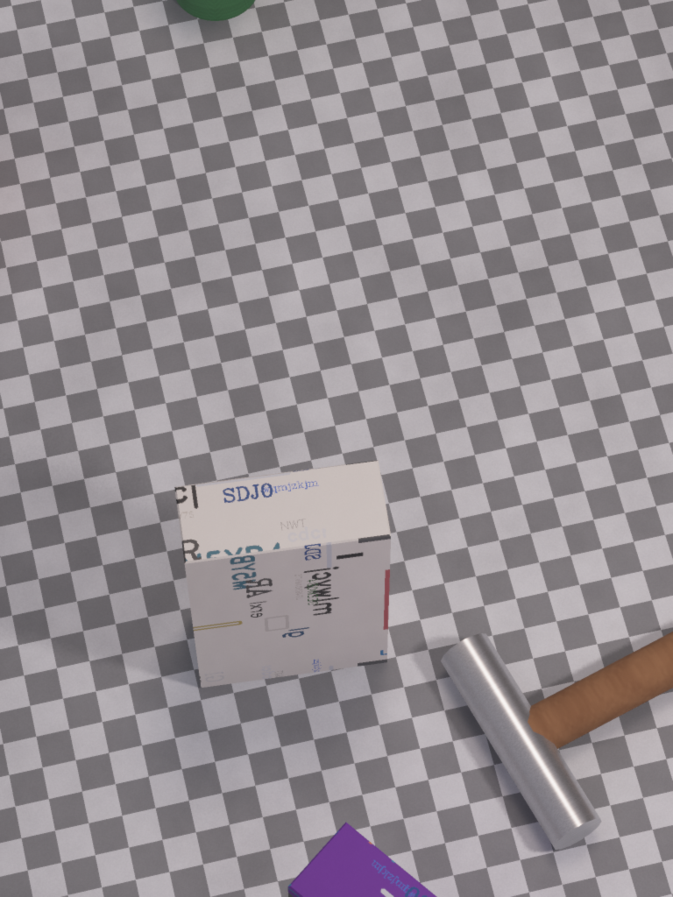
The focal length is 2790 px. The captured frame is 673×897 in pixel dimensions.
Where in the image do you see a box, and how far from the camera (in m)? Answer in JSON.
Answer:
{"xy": [286, 572], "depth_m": 1.285}

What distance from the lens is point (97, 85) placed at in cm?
155.7

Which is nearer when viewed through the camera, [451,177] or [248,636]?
[248,636]

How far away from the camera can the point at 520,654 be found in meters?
1.406

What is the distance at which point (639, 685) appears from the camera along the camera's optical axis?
1373mm

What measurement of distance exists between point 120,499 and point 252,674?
0.404 ft

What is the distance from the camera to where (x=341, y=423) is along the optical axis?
4.803 feet

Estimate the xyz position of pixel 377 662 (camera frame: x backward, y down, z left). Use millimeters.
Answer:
(-1402, 107, -20)

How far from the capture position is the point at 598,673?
1379 millimetres

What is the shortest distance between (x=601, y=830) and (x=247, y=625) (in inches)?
7.98

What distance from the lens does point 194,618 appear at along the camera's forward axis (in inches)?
51.87

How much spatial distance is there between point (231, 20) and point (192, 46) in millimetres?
28

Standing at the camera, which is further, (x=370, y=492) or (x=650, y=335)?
(x=650, y=335)

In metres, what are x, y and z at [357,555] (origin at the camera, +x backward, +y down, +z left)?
(-1.280, 0.049, -0.009)

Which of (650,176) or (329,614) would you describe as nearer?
(329,614)

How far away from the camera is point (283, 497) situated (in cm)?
127.4

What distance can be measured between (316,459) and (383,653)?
0.393 feet

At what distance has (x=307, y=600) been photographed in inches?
51.89
